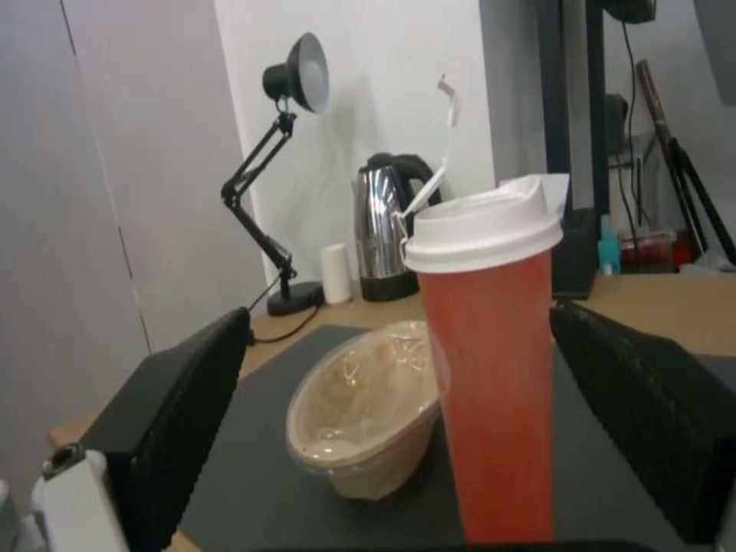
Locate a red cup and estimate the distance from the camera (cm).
[491, 367], 19.4cm
